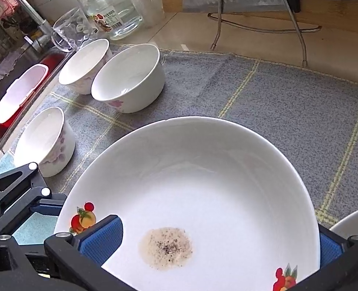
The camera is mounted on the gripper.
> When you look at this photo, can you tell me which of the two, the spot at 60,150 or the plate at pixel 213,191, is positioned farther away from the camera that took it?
The spot at 60,150
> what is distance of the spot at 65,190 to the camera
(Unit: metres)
0.354 metres
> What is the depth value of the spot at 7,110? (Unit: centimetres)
68.0 centimetres
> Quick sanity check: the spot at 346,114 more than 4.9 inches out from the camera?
Yes
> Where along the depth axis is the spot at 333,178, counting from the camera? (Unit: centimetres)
21.4 centimetres
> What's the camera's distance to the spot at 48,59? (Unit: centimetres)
72.5 centimetres
